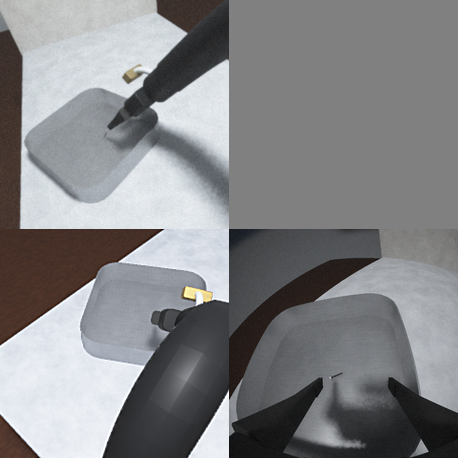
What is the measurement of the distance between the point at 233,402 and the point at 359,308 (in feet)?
1.563

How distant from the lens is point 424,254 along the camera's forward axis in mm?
488

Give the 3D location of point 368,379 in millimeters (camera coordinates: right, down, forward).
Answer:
(43, 63, 198)

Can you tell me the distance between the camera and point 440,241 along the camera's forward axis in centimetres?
34.7

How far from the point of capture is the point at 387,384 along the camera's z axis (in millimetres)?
184

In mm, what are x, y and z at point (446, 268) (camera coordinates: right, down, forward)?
(630, -485, 444)

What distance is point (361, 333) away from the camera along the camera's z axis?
0.268 meters

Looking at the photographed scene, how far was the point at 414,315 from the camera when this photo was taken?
26.7cm

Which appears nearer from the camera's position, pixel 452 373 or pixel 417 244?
pixel 452 373

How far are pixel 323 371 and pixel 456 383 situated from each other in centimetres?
26.1

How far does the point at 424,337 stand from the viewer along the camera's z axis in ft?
0.726

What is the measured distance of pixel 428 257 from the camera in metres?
0.484

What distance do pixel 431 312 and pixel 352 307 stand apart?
22.1 centimetres

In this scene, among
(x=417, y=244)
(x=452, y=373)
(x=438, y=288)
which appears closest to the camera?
(x=452, y=373)

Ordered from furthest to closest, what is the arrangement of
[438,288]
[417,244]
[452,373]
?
[417,244] → [438,288] → [452,373]

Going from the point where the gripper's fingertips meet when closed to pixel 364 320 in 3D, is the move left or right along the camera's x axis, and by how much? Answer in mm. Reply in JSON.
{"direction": "right", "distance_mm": 37}

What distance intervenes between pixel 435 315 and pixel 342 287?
354mm

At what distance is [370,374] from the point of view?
0.669 feet

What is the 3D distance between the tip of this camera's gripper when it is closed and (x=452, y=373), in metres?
0.189

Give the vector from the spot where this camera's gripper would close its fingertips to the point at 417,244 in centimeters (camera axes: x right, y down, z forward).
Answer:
(42.3, -68.2, 31.1)

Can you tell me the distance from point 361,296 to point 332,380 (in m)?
0.190

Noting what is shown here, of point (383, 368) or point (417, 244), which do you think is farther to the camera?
point (417, 244)

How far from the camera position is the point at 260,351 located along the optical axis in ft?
0.807

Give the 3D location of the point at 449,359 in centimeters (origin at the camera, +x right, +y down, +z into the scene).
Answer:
(21.1, 3.4, 17.3)

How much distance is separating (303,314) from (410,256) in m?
0.778
